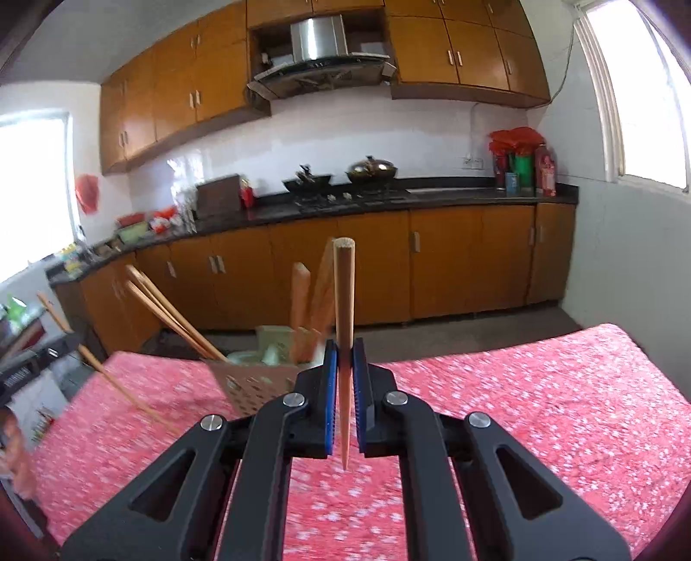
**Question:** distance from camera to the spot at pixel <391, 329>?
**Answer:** Close to 1.54 m.

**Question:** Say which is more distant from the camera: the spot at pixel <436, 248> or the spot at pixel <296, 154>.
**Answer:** The spot at pixel <296, 154> lies farther out.

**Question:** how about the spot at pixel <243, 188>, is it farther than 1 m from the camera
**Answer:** Yes

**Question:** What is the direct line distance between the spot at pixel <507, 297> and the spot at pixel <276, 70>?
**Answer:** I'd say 1.88 m.

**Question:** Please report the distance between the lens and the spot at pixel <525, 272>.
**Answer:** That's 1.33 m.

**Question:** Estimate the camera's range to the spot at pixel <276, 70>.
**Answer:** Somewhere near 1.09 m.

